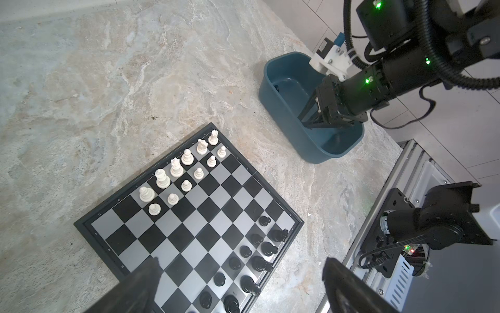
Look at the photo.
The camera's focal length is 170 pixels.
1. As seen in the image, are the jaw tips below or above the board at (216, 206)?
Below
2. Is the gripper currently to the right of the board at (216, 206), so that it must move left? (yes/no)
Yes
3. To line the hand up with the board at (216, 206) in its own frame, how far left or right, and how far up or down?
3.9 cm to the left and 9.7 cm down
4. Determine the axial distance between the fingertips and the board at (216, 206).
17.0 cm
